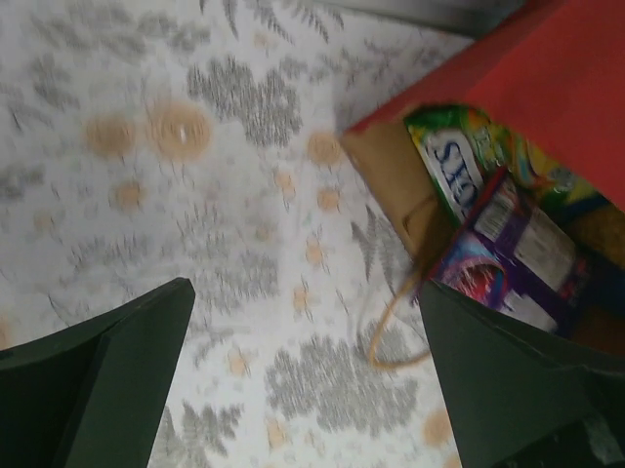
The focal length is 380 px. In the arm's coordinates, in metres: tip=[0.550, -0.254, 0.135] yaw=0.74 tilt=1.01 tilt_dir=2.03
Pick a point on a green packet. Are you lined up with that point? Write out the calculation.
Green packet: pixel (463, 146)
Going straight down, the gripper lands at: (237, 278)
Gap right in the picture ≈ 0.174 m
Gap up in the picture ≈ 0.104 m
Picture right, in the arm's axes = (cos(yaw), sin(yaw)) = (cos(0.74), sin(0.74)) = (0.738, 0.674)
Picture up, in the arm's axes = (-sin(yaw), cos(yaw)) = (-0.674, 0.738)
Move = gap right * picture right + gap up * picture up = 0.174 * (0.738, 0.674) + 0.104 * (-0.674, 0.738) = (0.058, 0.194) m
Target = tip + move = (0.550, -0.254) + (0.058, 0.194) = (0.608, -0.060) m
Length of the move = sqrt(0.058^2 + 0.194^2) = 0.202 m
Lined up (within 0.02 m)? 0.202 >= 0.02, so no
